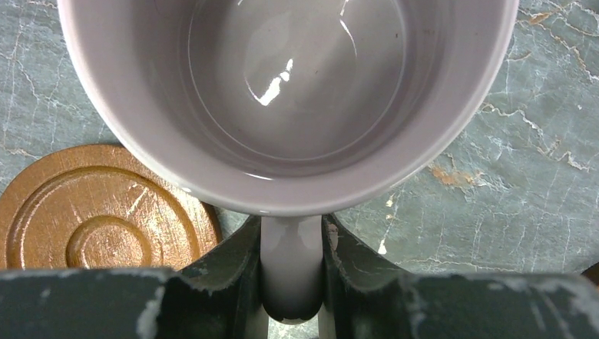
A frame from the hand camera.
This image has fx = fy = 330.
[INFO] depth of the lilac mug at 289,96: 14.0 cm
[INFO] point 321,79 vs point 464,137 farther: point 464,137
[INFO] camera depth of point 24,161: 16.0 cm
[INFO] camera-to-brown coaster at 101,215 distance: 15.7 cm
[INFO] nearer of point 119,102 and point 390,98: point 119,102
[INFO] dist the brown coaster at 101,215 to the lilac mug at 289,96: 10.6 cm
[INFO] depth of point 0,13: 15.2 cm
